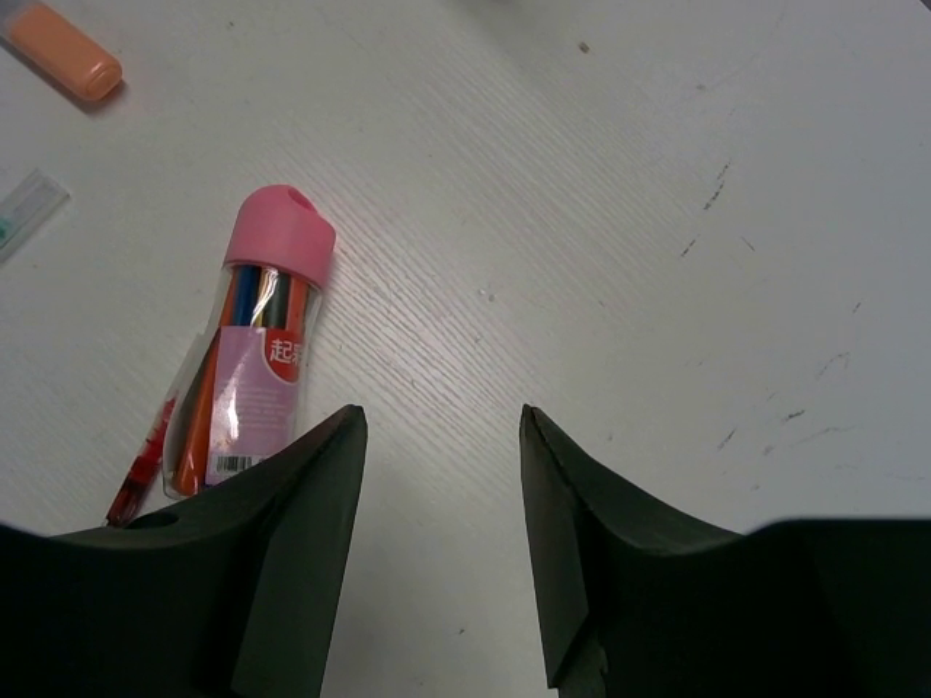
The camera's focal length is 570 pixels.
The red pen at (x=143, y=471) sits 0.158m from the gripper's fingertips.
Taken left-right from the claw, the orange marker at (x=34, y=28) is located 0.183m left.
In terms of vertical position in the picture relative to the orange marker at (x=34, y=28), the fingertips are further down.
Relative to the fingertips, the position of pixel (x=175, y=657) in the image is lower.
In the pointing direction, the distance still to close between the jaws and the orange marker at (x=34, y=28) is 0.184m.
